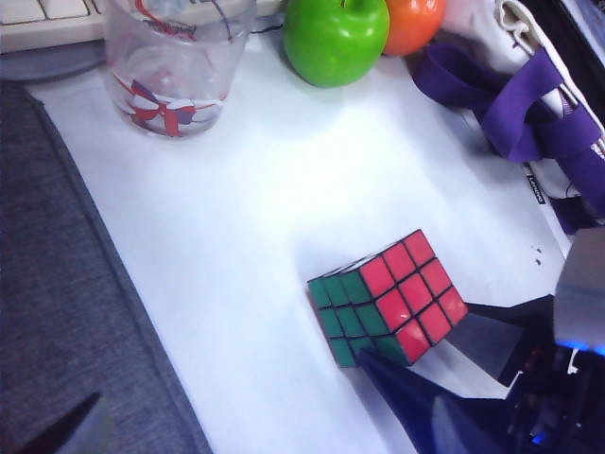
<question>width of the cube seen at x=391, y=303, in mm? Roughly is fine.</question>
<answer>around 58 millimeters</answer>
<question>Range to the cube seen at x=391, y=303, in mm? Roughly is fine.</question>
<answer>around 226 millimeters</answer>
<question>I'm curious how long the cube seen at x=391, y=303 is. Give it in mm. Roughly is fine.</question>
<answer>around 82 millimeters</answer>
